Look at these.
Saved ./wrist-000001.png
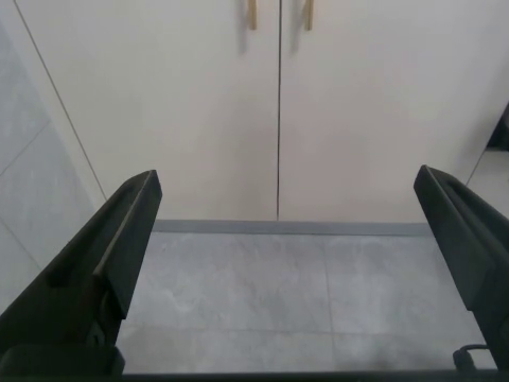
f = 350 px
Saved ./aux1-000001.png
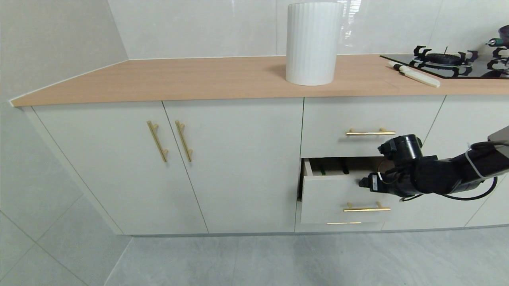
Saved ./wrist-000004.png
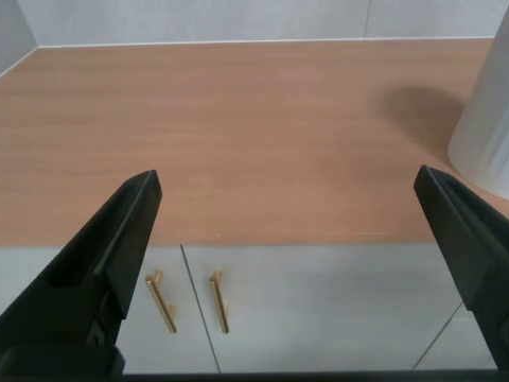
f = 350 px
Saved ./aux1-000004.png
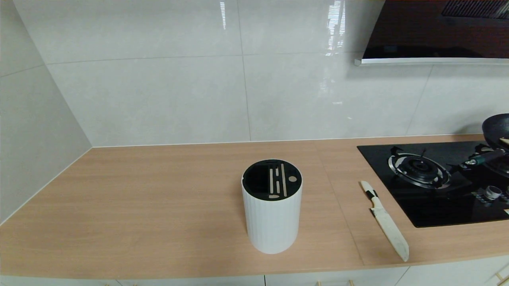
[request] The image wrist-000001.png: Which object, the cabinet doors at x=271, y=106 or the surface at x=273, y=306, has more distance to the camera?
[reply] the surface at x=273, y=306
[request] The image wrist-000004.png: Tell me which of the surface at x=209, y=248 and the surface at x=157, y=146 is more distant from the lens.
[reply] the surface at x=157, y=146
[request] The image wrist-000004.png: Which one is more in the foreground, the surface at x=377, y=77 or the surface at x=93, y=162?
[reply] the surface at x=93, y=162
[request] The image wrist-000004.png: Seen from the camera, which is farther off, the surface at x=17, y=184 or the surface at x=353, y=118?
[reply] the surface at x=353, y=118
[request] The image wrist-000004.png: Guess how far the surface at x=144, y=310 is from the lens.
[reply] 19.8 inches
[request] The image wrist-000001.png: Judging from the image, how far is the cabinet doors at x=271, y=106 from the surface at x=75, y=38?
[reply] 13.2 inches
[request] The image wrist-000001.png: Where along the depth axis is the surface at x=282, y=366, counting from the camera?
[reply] 28.0 inches
